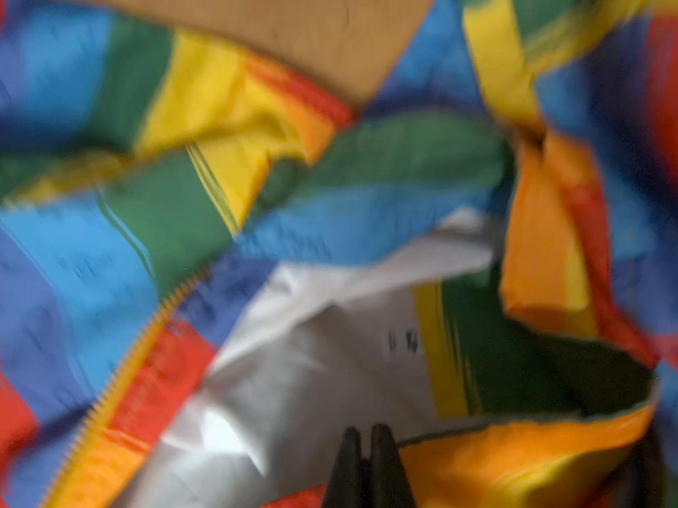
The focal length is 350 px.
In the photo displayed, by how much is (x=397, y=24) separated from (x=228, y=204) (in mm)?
139

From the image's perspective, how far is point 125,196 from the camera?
0.205 metres

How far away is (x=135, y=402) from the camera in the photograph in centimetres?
17.6

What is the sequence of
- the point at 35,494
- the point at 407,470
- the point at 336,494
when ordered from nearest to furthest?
the point at 336,494 < the point at 407,470 < the point at 35,494

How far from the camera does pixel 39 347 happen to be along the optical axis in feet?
0.699

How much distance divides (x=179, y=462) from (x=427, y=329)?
0.443 ft

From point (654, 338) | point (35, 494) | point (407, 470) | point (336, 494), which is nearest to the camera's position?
point (336, 494)

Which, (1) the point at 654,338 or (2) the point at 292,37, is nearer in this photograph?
(1) the point at 654,338

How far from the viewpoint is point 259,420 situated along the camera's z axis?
164 millimetres

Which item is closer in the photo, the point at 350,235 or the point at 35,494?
the point at 350,235

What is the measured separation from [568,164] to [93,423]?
245 millimetres

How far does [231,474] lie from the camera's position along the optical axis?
168 millimetres

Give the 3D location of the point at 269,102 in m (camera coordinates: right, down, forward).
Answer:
(-0.040, -0.085, 0.212)

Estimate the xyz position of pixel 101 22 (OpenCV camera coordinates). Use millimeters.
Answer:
(-165, -152, 255)

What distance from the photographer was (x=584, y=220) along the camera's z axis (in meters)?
0.145

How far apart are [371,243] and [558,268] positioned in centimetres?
8.2

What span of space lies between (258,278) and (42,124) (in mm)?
212

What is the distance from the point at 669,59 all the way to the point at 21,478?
359 millimetres

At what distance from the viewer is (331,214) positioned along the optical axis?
16.3 centimetres

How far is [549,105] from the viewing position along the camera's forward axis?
6.60 inches

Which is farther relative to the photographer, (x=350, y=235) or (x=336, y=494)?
(x=350, y=235)

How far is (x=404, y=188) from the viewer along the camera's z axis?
156 mm

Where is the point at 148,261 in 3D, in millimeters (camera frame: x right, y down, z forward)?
(-106, 3, 207)
